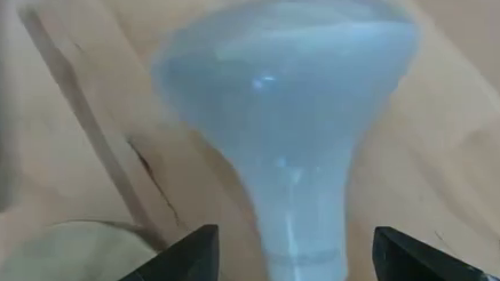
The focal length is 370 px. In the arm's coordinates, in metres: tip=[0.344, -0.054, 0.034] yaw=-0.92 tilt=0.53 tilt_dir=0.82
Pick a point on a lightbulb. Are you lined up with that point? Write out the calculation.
Lightbulb: at (290, 183)
Going straight down, the gripper lands at: (297, 233)
Gap right in the image ≈ -0.003 m
Gap up in the image ≈ 0.017 m
Image right, in the arm's axes = (cos(yaw), sin(yaw)) = (cos(-0.92), sin(-0.92)) = (0.606, -0.796)
Image up, in the arm's axes = (-sin(yaw), cos(yaw)) = (0.796, 0.606)
Move = gap right × image right + gap up × image up = -0.003 × (0.606, -0.796) + 0.017 × (0.796, 0.606) = (0.012, 0.013) m
Goal = tip + move = (0.344, -0.054) + (0.012, 0.013) = (0.356, -0.041) m
Length of the move = √(0.012² + 0.013²) = 0.018 m
Lined up (within 0.02 m)? 0.018 < 0.02, so yes
